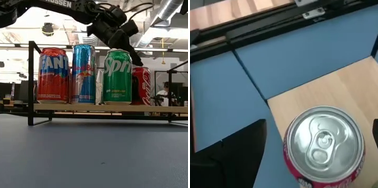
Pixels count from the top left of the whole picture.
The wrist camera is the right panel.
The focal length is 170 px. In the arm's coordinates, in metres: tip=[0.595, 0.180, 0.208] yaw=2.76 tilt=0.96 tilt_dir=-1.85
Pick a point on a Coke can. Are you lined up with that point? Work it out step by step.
Coke can: pixel (324, 147)
Going straight down, the gripper lands at: (321, 137)
Error right in the image ≈ 0.002 m
Error up in the image ≈ -0.007 m
Image right, in the arm's axes = (cos(yaw), sin(yaw)) = (cos(2.76), sin(2.76)) = (-0.928, 0.372)
Image up, in the arm's axes = (-sin(yaw), cos(yaw)) = (-0.372, -0.928)
Move = error right × image right + error up × image up = 0.002 × (-0.928, 0.372) + (-0.007) × (-0.372, -0.928) = (0.001, 0.007) m
New position = tip + move = (0.595, 0.180) + (0.001, 0.007) = (0.596, 0.187) m
Length of the move = √(0.001² + 0.007²) = 0.007 m
Lined up (within 0.02 m)? 0.007 < 0.02, so yes
